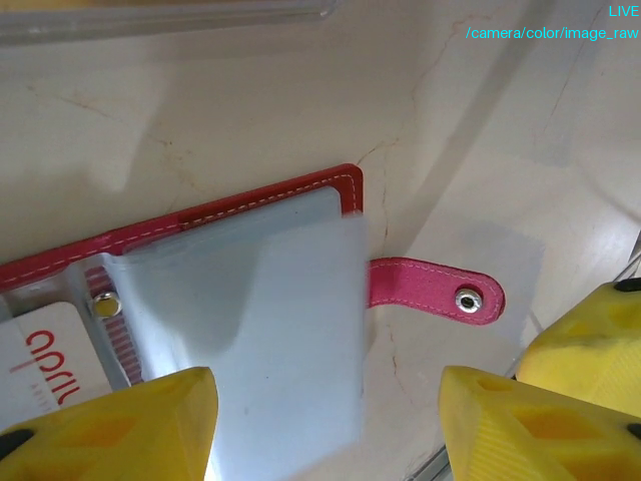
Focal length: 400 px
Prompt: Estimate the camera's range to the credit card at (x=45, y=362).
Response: 8.1 centimetres

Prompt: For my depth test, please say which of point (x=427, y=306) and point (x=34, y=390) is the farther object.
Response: point (x=427, y=306)

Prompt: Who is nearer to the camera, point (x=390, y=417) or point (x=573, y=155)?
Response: point (x=390, y=417)

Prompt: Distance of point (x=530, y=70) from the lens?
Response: 17.6 centimetres

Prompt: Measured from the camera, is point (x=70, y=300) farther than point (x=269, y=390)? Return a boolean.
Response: false

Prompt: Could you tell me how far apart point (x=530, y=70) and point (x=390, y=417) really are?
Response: 18.6 centimetres

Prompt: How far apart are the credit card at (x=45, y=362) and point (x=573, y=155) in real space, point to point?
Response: 28.3 centimetres

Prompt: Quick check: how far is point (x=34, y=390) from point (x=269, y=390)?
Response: 6.9 centimetres

